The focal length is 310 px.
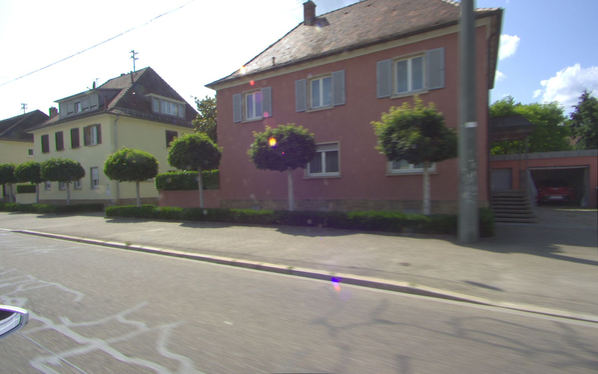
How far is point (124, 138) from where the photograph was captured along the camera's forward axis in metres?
22.8

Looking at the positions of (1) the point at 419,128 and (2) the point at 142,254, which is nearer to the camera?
(2) the point at 142,254

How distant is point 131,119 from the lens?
23258mm

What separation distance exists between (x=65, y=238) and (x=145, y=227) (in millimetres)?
2457

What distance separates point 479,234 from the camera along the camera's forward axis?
7.64 metres

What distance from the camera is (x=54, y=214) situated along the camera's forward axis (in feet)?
60.3

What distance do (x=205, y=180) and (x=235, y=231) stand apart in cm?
796

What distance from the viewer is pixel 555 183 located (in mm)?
16751

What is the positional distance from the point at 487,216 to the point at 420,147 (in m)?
2.42

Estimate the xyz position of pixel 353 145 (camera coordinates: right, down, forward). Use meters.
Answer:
(2.27, -1.89, 12.80)

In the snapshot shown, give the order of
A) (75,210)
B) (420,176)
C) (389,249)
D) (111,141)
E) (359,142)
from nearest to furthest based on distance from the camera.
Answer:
(389,249)
(420,176)
(359,142)
(75,210)
(111,141)

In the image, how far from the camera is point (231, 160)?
16.2 metres

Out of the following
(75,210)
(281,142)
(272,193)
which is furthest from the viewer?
(75,210)

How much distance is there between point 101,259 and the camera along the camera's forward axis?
276 inches

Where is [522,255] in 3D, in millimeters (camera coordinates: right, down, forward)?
(4686, 1259, 6422)

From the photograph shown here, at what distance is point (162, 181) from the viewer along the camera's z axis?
18951mm

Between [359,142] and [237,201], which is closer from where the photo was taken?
[359,142]

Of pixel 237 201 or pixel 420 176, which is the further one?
pixel 237 201

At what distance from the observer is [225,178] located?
16.6m

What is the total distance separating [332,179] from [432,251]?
700cm

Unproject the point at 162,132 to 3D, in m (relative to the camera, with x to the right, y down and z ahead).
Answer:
(-11.45, -4.86, 25.55)

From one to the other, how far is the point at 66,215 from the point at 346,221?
17.4 meters

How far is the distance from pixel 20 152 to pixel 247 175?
109 ft
